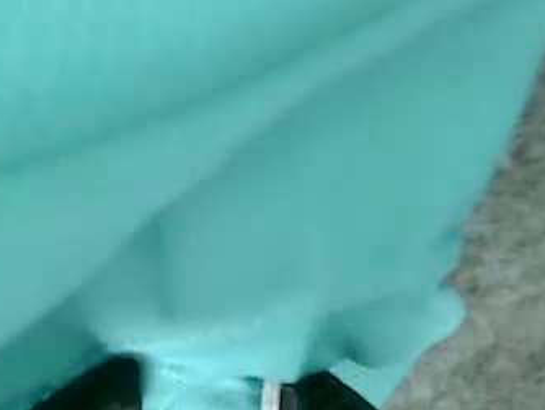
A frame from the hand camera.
- distance from camera to the teal shirt at x=72, y=113? Roughly is fine.
- 9 cm.
- Distance of the point at x=255, y=399 from camera < 20 cm?
- Yes.
- Distance, the teal shirt at x=72, y=113 to the point at x=281, y=353? Roughly is fine.
- 6 cm.
- Which is at less depth: the point at x=163, y=43 or the point at x=165, y=361?
- The point at x=163, y=43.
